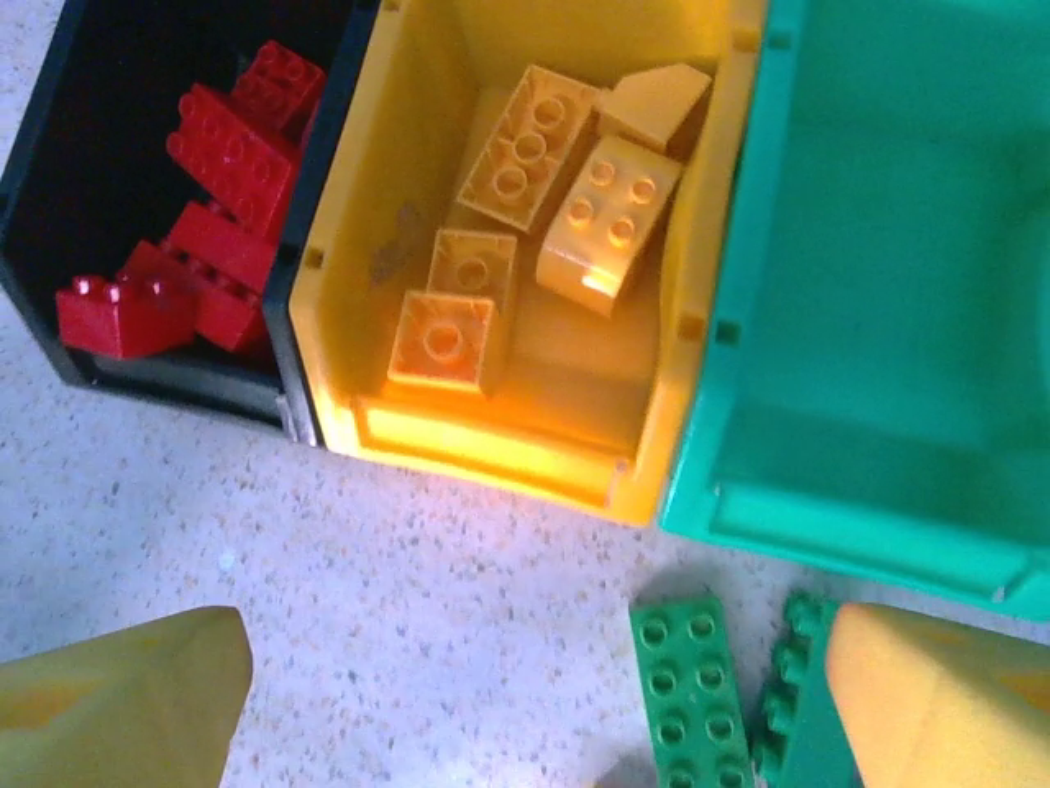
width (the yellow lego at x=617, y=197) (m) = 0.031
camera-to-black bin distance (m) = 0.244
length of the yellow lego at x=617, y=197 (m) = 0.060
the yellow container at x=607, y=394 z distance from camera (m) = 0.250
